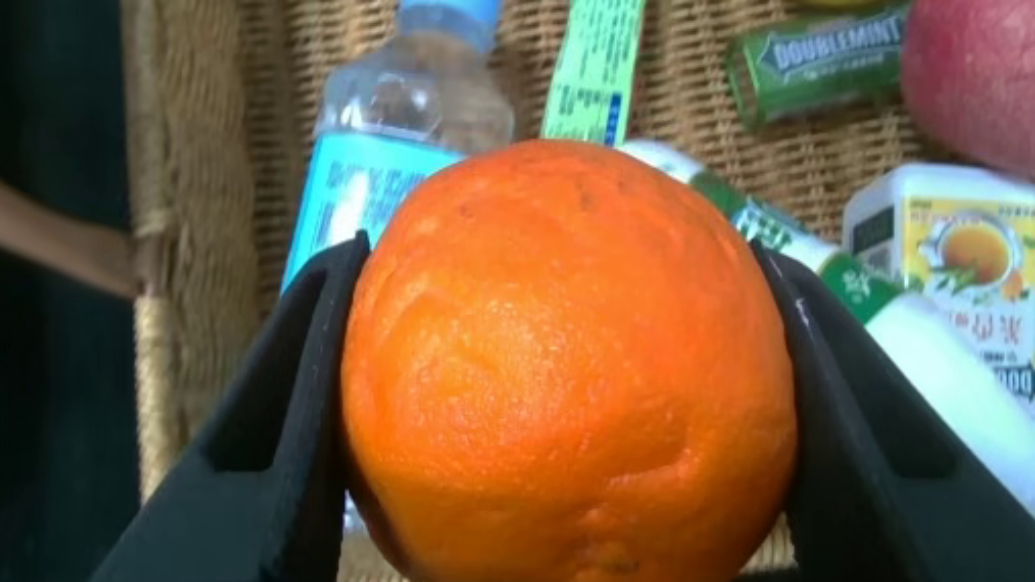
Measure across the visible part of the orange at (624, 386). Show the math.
True span ~ 6.3 cm
Edge pixels: (343, 386), (791, 386)
Span in the image = 791 - 343 = 448 px
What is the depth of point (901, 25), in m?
0.22
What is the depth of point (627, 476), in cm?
8.1
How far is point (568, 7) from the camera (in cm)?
22.7
